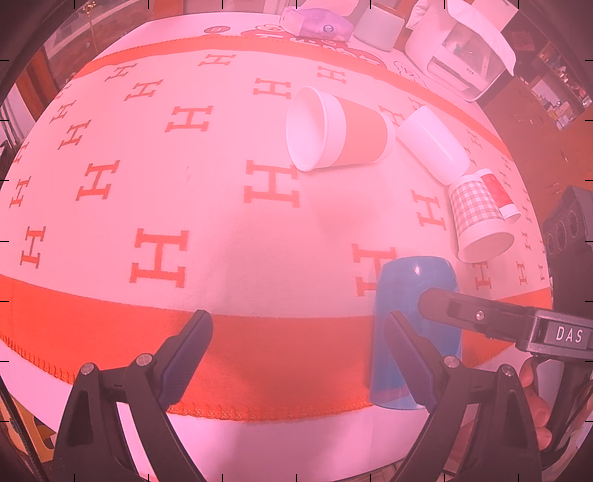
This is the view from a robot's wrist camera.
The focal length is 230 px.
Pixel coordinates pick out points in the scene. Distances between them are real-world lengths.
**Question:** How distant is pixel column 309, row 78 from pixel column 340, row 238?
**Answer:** 0.241 m

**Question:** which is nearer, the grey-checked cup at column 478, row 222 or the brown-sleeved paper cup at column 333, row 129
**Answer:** the brown-sleeved paper cup

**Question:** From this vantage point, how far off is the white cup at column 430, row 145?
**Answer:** 0.207 m

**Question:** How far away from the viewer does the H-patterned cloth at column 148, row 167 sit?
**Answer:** 0.163 m

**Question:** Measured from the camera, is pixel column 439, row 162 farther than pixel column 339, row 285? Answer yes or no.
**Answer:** yes

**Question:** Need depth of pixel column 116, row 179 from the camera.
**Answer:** 0.153 m

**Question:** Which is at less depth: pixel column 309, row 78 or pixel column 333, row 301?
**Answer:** pixel column 333, row 301

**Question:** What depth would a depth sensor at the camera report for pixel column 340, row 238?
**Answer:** 0.183 m

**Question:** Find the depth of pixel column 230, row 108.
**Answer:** 0.203 m

